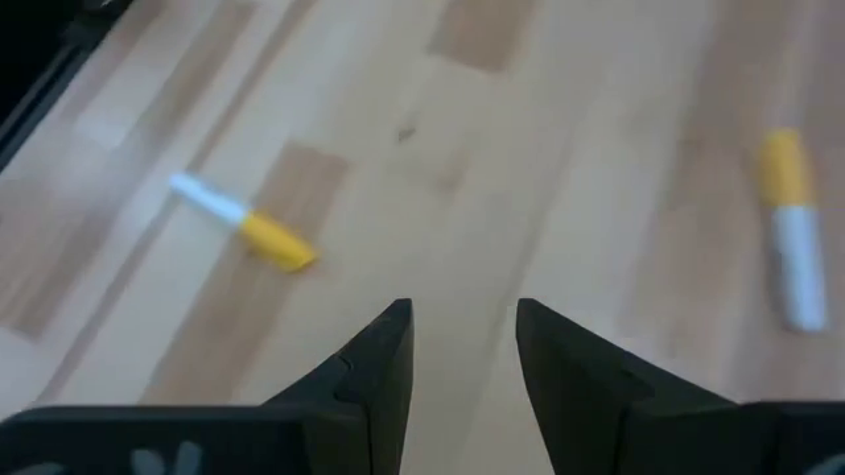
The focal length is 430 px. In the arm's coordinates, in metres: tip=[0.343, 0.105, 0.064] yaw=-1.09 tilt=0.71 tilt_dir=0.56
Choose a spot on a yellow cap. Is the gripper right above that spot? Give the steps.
Yellow cap: at (784, 166)
Going straight down, the gripper lands at: (461, 344)
Error right in the image ≈ 0.140 m
Error up in the image ≈ 0.072 m
Image right, in the arm's axes = (cos(yaw), sin(yaw)) = (cos(-1.09), sin(-1.09)) = (0.462, -0.887)
Image up, in the arm's axes = (-sin(yaw), cos(yaw)) = (0.887, 0.462)
Move = error right · image right + error up · image up = 0.140 · (0.462, -0.887) + 0.072 · (0.887, 0.462) = (0.129, -0.091) m
New position = tip + move = (0.343, 0.105) + (0.129, -0.091) = (0.472, 0.014) m
Distance to move = √(0.129² + (-0.091)²) = 0.158 m
Lined up (within 0.02 m)? 0.158 ≥ 0.02, so no
